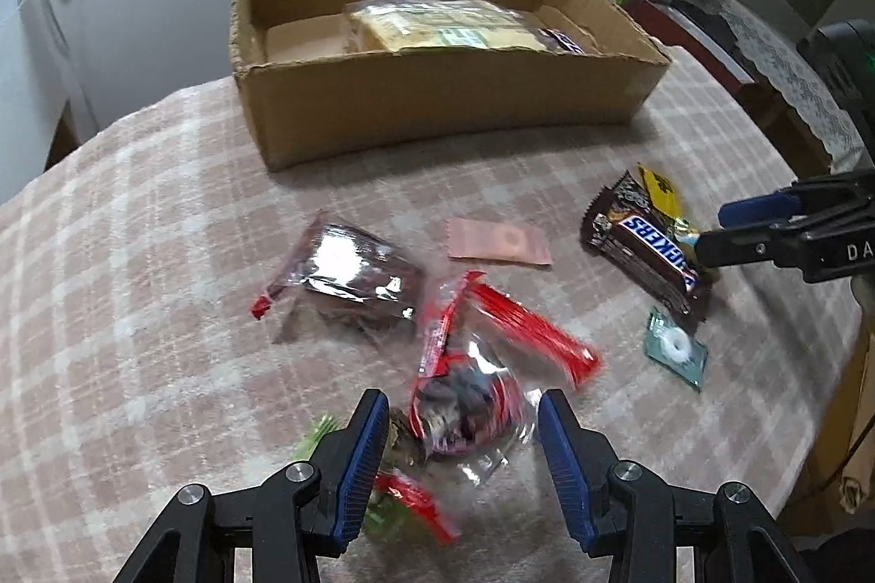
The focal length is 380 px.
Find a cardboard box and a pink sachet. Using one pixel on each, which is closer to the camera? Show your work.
Cardboard box: pixel (409, 92), depth ≈ 15.4 cm
Pink sachet: pixel (500, 241), depth ≈ 17.5 cm
Comparison: 15.4 < 17.5
Closer to the camera: cardboard box
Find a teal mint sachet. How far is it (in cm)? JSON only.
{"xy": [677, 347], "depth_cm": 17.1}
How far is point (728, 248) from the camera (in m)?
0.153
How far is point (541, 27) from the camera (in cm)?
27.4
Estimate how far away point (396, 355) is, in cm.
14.8
